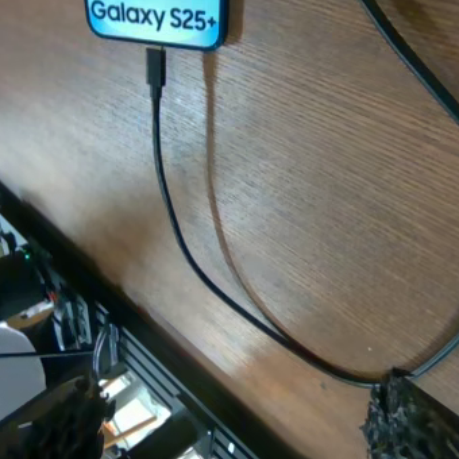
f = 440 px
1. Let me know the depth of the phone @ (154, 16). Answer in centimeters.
It's about 22.8cm away.
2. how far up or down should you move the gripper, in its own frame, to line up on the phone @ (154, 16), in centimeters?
It's 7.9cm up.
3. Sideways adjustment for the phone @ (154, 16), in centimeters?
Just about 4.7cm left.
